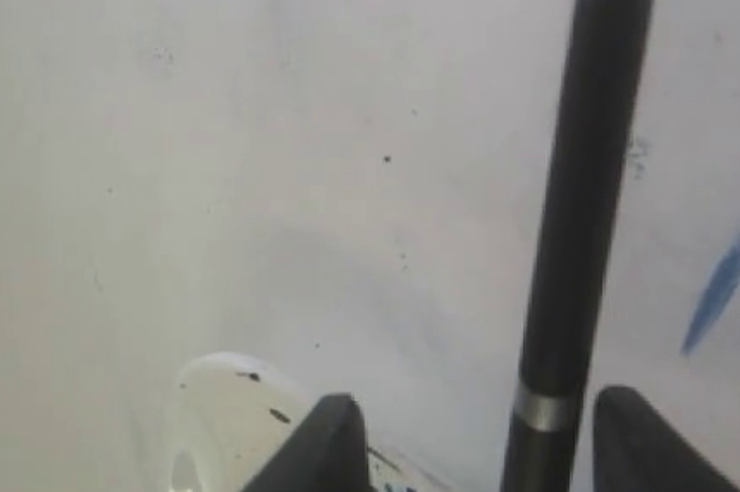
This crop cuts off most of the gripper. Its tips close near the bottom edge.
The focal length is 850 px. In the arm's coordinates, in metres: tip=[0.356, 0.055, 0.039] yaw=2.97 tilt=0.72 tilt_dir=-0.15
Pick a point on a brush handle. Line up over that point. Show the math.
Brush handle: at (603, 71)
Going straight down, the gripper lands at: (576, 396)
Gap right in the picture ≈ -0.003 m
Gap up in the picture ≈ 0.052 m
Picture right, in the arm's axes = (cos(yaw), sin(yaw)) = (cos(2.97), sin(2.97)) = (-0.985, 0.171)
Picture up, in the arm's axes = (-sin(yaw), cos(yaw)) = (-0.171, -0.985)
Move = gap right * picture right + gap up * picture up = -0.003 * (-0.985, 0.171) + 0.052 * (-0.171, -0.985) = (-0.006, -0.052) m
Goal = tip + move = (0.356, 0.055) + (-0.006, -0.052) = (0.350, 0.003) m
Length of the move = sqrt((-0.006)^2 + (-0.052)^2) = 0.052 m
Lined up before the move (within 0.02 m)? 0.052 >= 0.02, so no
